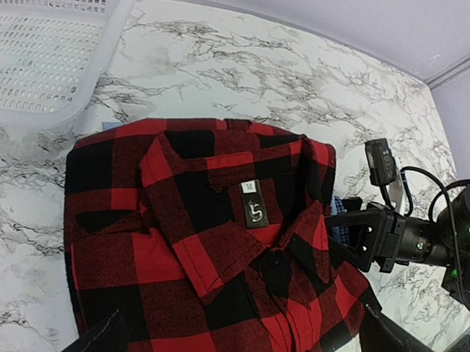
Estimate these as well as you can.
fingertip closer (the plaid shirt seen at column 220, row 299 or the small dark label seen at column 251, row 195) - the plaid shirt
